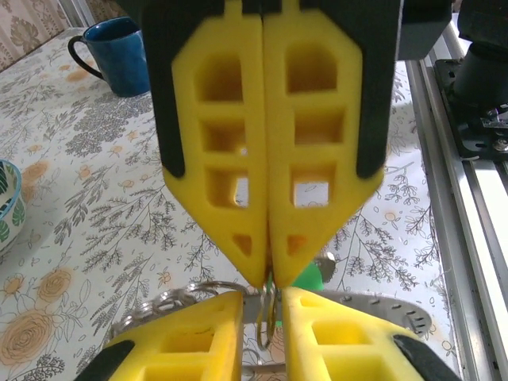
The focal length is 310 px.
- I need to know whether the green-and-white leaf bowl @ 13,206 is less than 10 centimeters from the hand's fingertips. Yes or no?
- no
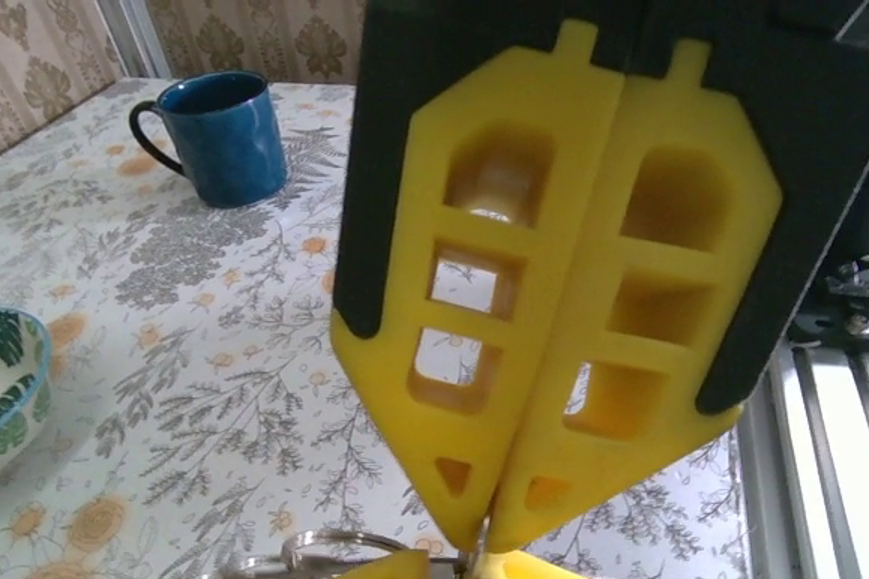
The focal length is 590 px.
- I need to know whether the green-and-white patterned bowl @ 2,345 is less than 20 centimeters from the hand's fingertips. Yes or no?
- no
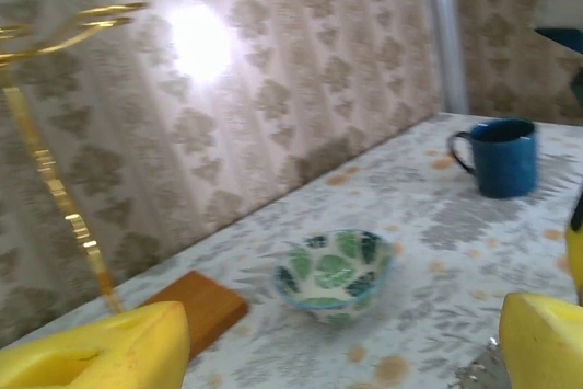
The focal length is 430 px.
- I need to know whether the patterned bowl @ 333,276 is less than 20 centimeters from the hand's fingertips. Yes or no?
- no
